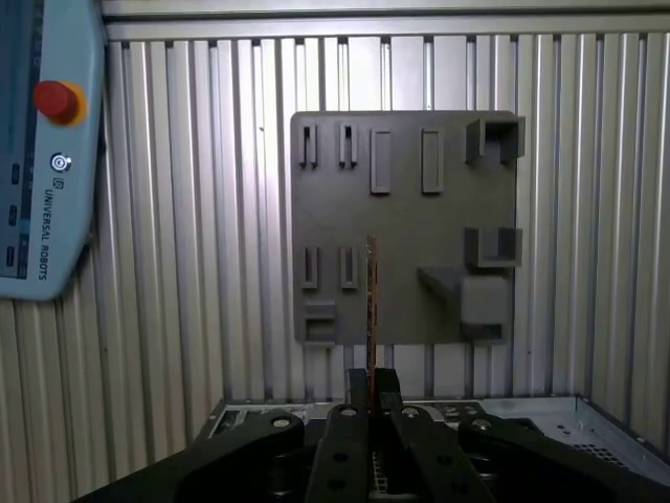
1. How far away from the viewer does point [456, 41] sit? Answer in a sentence.
The distance between the lens and point [456, 41] is 14.8 inches.
2. How far is point [512, 369] from where the picture was taken? Answer in a sentence.
Looking through the camera, point [512, 369] is about 15.9 inches away.
3. What depth does the camera see point [518, 144] at? Answer in a sentence.
In this image, the depth of point [518, 144] is roughly 13.5 inches.
4. Please report the distance between the lens and point [582, 169]. Answer in a sentence.
The estimated depth of point [582, 169] from the camera is 15.2 inches.
5. What distance separates point [274, 402] from the camera? Answer in a sentence.
In this image, the depth of point [274, 402] is roughly 15.7 inches.
